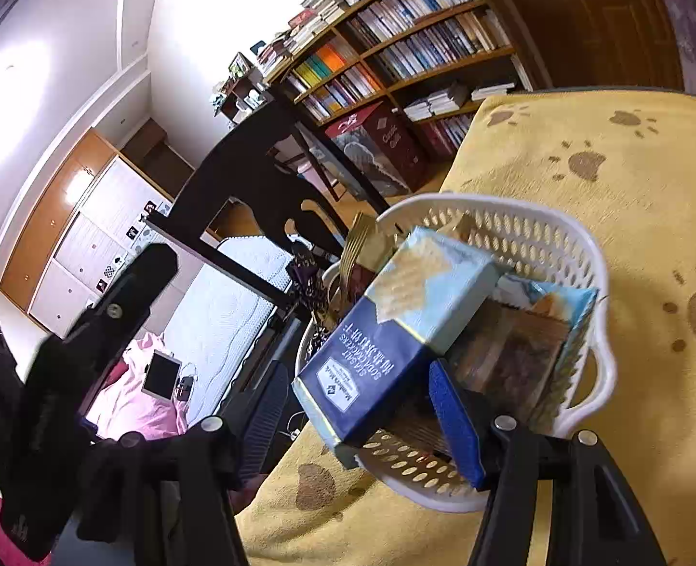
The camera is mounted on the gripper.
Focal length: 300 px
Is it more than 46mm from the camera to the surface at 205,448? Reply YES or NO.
YES
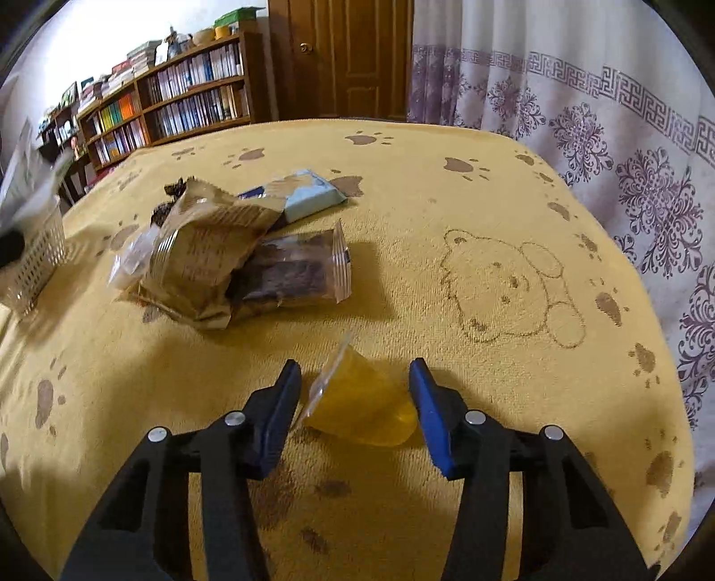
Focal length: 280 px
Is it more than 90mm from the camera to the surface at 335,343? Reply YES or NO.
YES
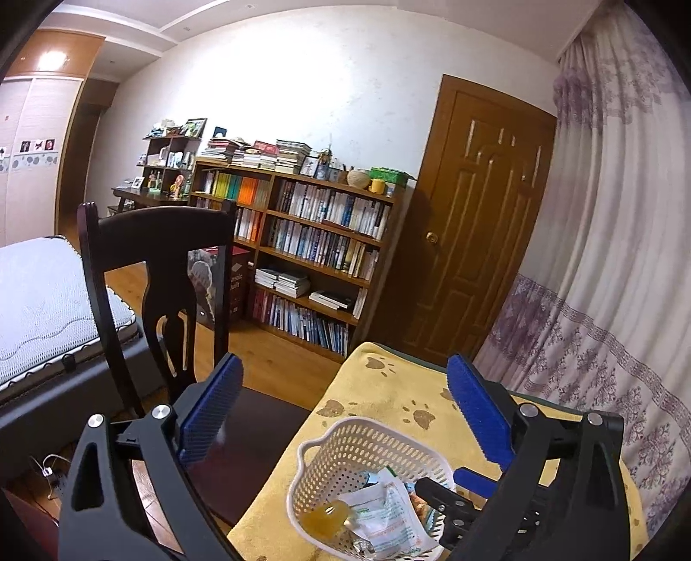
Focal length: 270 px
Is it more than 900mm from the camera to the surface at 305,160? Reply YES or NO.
YES
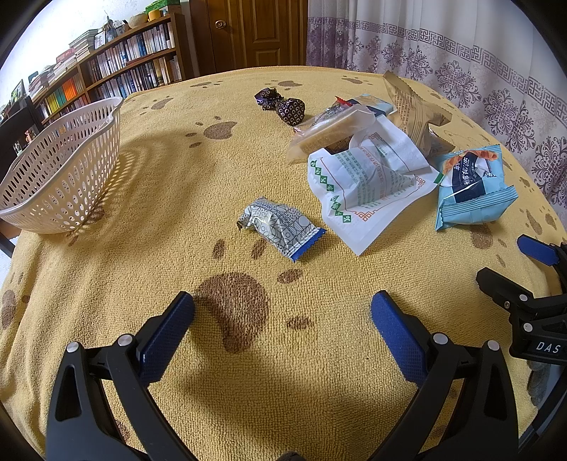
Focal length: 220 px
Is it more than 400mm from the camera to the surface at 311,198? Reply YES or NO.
NO
